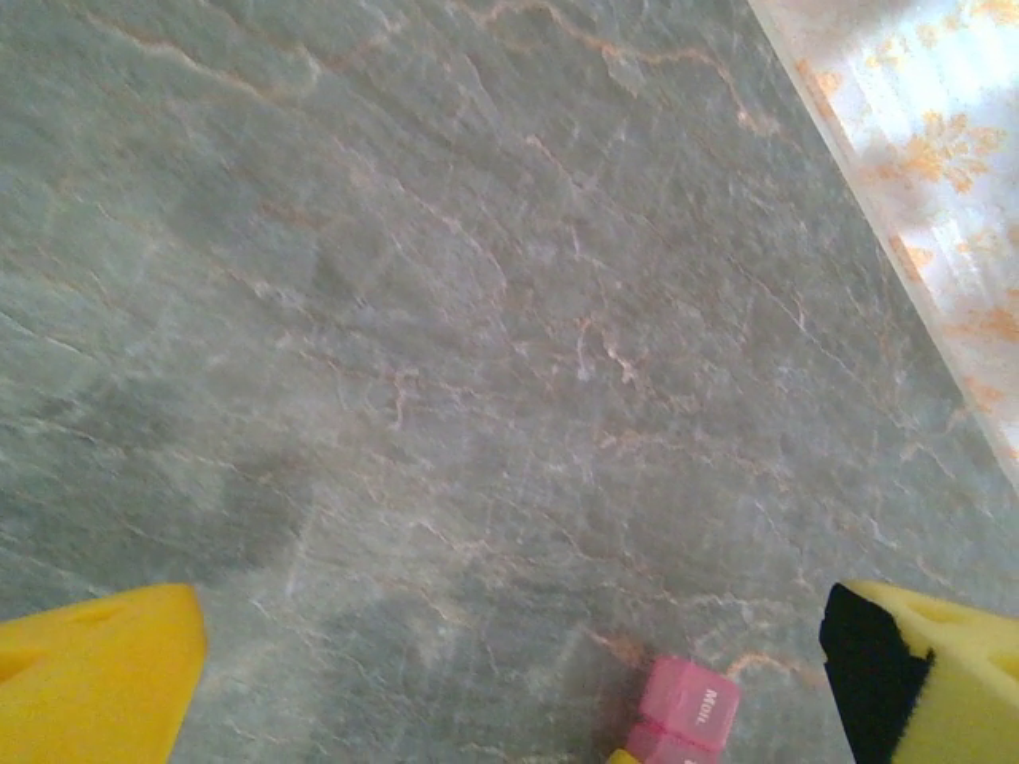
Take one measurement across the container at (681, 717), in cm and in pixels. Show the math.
Actual span ≈ 4.1 cm
Edges: (640, 703), (727, 733)
Apparent span = √((727 − 640)² + (733 − 703)²) = 92 px
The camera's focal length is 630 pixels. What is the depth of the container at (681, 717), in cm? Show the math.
Distance = focal length × actual span ÷ apparent span = 630 × 4.1 ÷ 92 = 28.1 cm
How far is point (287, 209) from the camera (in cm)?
20.9
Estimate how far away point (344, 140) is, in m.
0.221
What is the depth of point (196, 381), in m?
0.193
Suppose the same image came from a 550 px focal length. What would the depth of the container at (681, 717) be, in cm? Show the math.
Distance = focal length × actual span ÷ apparent span = 550 × 4.1 ÷ 92 = 24.5 cm
